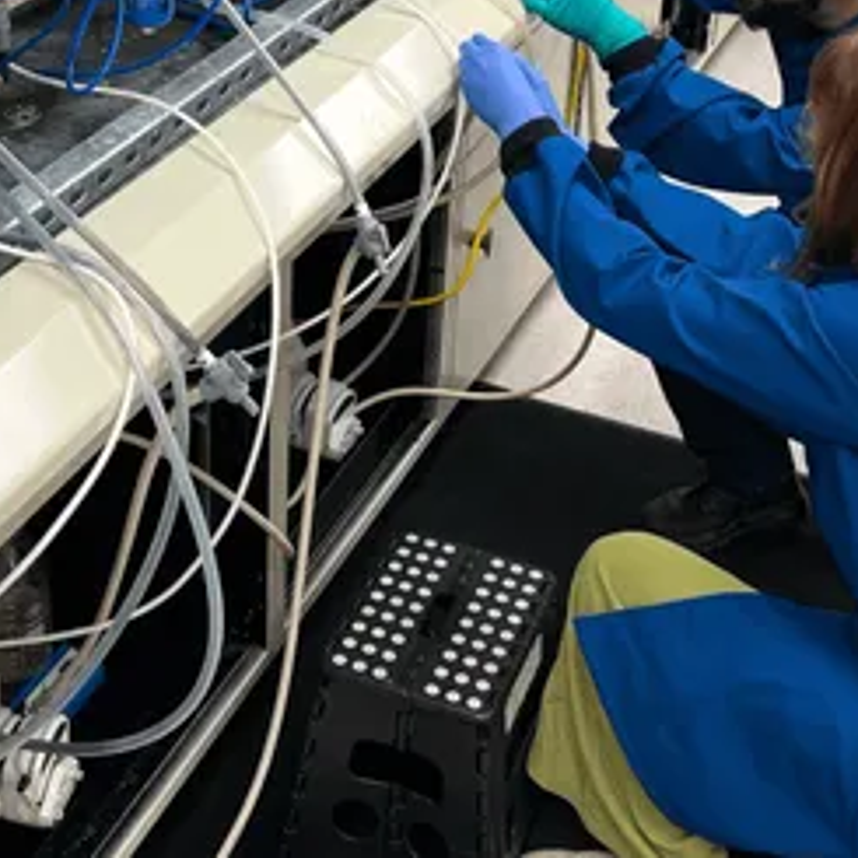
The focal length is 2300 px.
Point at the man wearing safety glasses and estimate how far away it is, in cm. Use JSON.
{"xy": [702, 124], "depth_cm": 301.6}
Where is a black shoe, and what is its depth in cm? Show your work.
Position in the image: (719, 516)
Opposite edges: (646, 520), (803, 509)
Span in the image = sqrt((803 - 646)^2 + (520 - 509)^2) = 157 px
Physical span: about 22.9 cm
Distance = focal length * physical span / span in the image = 2300 * 22.9 / 157 = 335.5 cm
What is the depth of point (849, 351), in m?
2.378
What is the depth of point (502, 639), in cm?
262.2
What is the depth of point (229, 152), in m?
2.500
